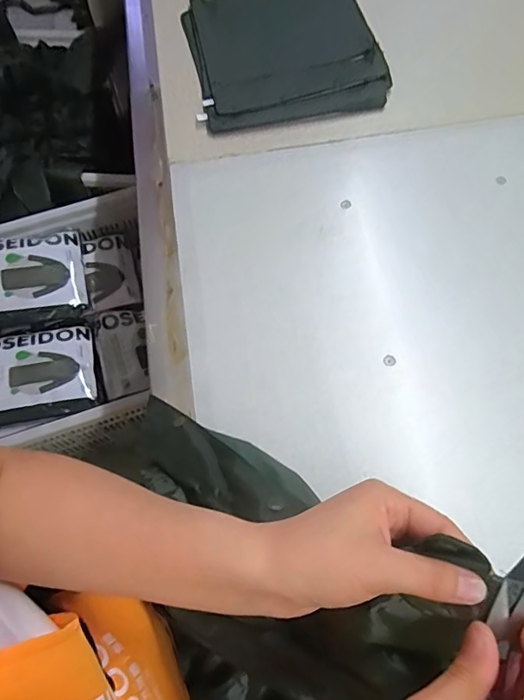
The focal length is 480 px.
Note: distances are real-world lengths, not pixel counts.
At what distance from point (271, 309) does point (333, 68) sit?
0.422 m

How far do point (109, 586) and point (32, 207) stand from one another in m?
1.222

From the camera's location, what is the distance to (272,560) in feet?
0.759

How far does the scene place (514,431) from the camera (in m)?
0.526

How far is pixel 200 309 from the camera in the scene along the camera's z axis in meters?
0.621

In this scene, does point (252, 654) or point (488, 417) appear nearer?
point (252, 654)

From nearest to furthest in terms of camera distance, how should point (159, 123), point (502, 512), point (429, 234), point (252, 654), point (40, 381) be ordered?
point (252, 654), point (502, 512), point (429, 234), point (159, 123), point (40, 381)

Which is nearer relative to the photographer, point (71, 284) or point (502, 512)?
point (502, 512)

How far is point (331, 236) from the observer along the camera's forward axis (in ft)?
2.171

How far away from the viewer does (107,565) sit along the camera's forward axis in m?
0.272

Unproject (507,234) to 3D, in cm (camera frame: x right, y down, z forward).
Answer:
(32.3, -15.0, 64.7)

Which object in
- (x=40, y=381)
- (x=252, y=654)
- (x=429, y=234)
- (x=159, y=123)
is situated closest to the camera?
(x=252, y=654)

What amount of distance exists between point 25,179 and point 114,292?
0.385 meters

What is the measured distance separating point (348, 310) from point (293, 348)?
86mm

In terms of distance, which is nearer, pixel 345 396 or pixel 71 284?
pixel 345 396

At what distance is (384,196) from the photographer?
679 millimetres

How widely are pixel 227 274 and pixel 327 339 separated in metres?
0.158

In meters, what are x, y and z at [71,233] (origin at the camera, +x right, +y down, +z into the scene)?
(-0.482, -0.289, 1.263)

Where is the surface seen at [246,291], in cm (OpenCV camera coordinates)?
(-1.9, -7.2, 62.9)

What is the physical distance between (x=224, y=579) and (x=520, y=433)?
42.1 centimetres

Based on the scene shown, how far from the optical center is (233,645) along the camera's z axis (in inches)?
12.85

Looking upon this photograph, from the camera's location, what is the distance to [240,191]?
699 mm

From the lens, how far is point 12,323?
1157 mm
